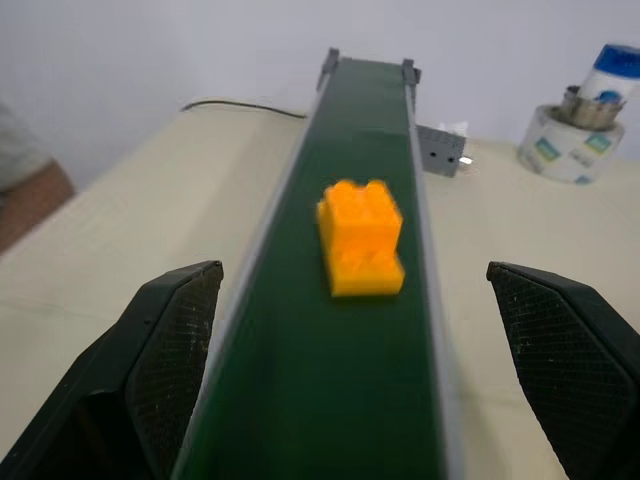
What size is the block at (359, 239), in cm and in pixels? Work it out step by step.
True size ~ 4.8 cm
Endpoints: (358, 185), (362, 295)
Size in the image = sqrt((362 - 358)**2 + (295 - 185)**2) = 110 px
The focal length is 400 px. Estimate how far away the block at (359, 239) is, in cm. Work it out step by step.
Distance from the camera = focal length * true size / size in the image = 400 * 4.8 / 110 = 17.5 cm
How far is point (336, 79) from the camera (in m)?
0.446
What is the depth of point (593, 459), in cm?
6.4
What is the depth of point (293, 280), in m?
0.169
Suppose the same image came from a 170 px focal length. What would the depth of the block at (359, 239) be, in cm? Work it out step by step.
Distance from the camera = focal length * true size / size in the image = 170 * 4.8 / 110 = 7.4 cm
